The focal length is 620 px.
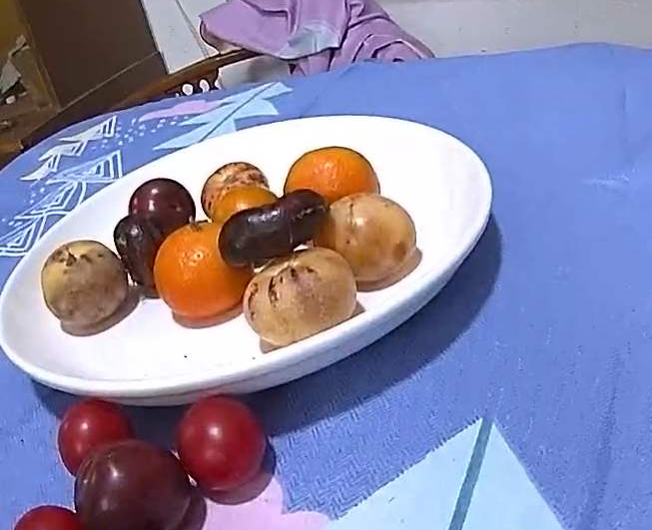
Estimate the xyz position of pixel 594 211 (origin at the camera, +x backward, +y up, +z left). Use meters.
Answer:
(-0.308, 0.034, -0.143)

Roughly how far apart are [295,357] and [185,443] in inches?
1.85

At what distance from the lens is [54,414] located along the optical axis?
0.852 ft

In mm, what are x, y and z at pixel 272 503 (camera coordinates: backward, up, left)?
(-195, -80, 18)

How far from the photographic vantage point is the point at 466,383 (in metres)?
0.22

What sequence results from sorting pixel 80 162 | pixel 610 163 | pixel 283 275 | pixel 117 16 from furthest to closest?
pixel 117 16 > pixel 80 162 > pixel 610 163 > pixel 283 275

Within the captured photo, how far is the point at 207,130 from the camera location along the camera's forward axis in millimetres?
532

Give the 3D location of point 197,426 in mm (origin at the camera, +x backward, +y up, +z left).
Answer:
(-196, -53, 43)

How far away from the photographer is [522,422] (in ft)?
0.66

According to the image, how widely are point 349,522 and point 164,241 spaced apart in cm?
17.3

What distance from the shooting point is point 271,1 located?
113.4 cm

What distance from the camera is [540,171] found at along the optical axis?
35.3 cm

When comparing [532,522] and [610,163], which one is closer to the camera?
[532,522]

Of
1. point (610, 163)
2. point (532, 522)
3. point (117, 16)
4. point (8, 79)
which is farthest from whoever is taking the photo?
point (8, 79)

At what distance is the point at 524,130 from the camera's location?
40.5 centimetres

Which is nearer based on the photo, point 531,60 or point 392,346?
point 392,346

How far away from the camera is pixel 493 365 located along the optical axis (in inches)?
9.02

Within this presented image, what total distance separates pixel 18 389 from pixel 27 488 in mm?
74

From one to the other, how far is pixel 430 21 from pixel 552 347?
1229 mm

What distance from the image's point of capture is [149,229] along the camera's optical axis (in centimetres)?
29.9

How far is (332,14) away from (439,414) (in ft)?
3.29

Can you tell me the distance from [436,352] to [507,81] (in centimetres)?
33.0

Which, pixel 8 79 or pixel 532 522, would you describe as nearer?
pixel 532 522
